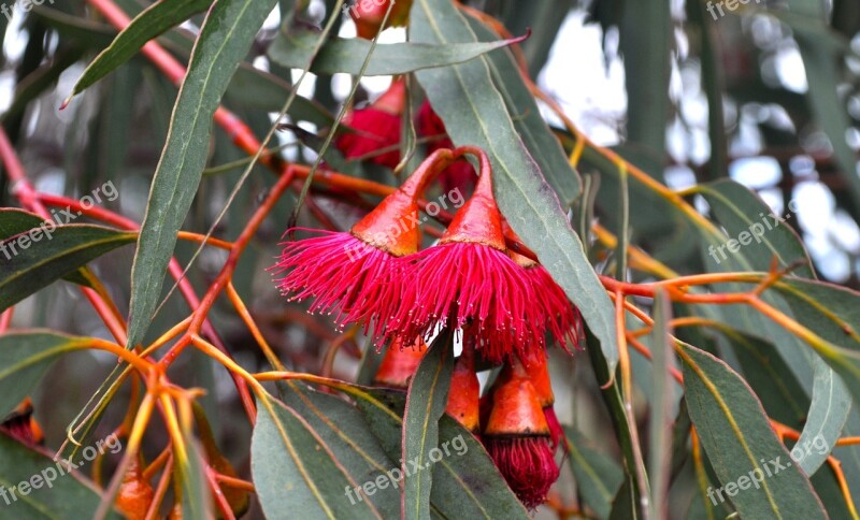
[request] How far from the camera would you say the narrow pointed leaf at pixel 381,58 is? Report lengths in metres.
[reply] Approximately 0.348 m.
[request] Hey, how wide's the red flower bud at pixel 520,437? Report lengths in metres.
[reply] Approximately 0.014 m.
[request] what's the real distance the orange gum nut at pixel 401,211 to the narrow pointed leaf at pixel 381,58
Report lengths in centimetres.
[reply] Approximately 5.0 cm.
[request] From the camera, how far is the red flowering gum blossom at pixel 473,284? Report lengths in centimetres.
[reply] Approximately 30.1 cm.
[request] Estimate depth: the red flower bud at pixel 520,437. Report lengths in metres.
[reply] Approximately 0.318 m.
